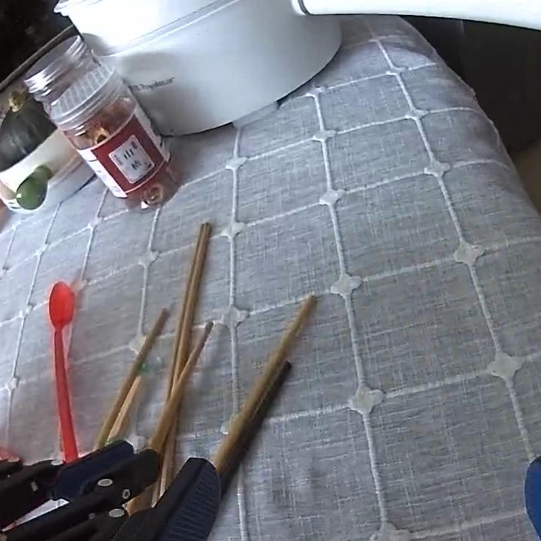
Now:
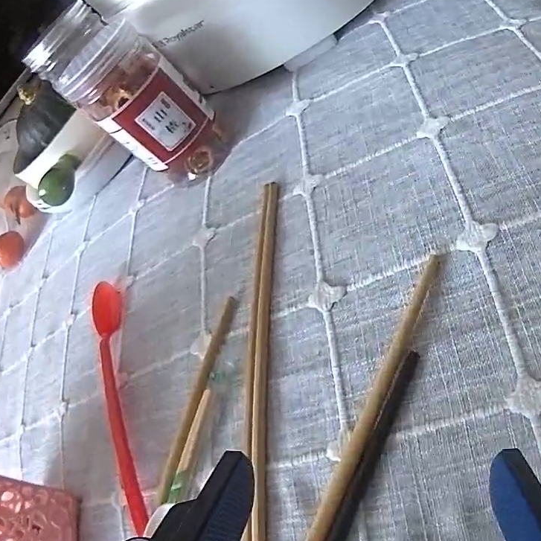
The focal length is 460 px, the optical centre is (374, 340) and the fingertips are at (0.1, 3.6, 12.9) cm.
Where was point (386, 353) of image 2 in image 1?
[269, 361]
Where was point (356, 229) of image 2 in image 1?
[262, 269]
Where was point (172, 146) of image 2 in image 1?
[133, 180]
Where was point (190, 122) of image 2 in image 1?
[150, 162]
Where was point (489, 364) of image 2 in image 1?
[339, 375]
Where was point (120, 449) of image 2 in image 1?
[63, 419]
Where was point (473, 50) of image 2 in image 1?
[379, 134]
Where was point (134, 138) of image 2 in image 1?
[105, 169]
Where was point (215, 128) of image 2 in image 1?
[168, 169]
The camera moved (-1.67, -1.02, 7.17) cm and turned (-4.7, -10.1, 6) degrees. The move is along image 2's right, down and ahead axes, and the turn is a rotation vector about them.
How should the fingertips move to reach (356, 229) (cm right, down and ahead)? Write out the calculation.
Same point in image 1: (262, 269)
Lens distortion: too large to triangulate
Depth by eye ≈ 20.7 cm
Right of the camera = (x - centre x) * depth / focal length = (356 - 374) * 20.7 / 460 = -0.8 cm
Down from the camera = (y - centre y) * depth / focal length = (229 - 340) * 20.7 / 460 = -5.0 cm
From the fingertips = (right, down, depth) - fingertips = (-0.8, -5.0, 20.7) - (0.1, 3.6, 12.9) = (-0.9, -8.6, 7.8) cm
Between the fingers? no
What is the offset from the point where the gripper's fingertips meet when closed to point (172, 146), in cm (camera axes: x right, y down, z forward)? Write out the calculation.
Same point in image 1: (133, 180)
Lens distortion: too large to triangulate
Depth by eye ≈ 24.4 cm
Right of the camera ≈ -12.4 cm
Down from the camera ≈ -11.9 cm
From the fingertips = (right, down, depth) - fingertips = (-12.4, -11.9, 24.4) - (0.1, 3.6, 12.9) = (-12.5, -15.5, 11.5) cm
Between the fingers? no
